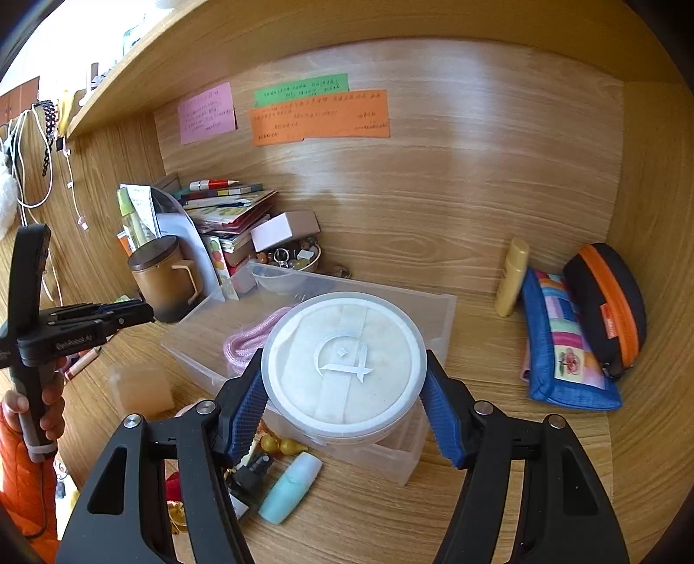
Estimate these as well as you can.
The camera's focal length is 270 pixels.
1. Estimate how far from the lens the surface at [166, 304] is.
Approx. 33.9 centimetres
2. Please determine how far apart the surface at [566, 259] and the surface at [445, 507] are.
Approx. 33.6 centimetres
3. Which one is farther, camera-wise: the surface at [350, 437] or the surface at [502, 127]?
The surface at [502, 127]
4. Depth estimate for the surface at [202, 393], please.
Approx. 25.9 centimetres
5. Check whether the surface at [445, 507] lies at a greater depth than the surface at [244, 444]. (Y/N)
Y
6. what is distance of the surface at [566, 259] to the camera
Approx. 27.2 centimetres
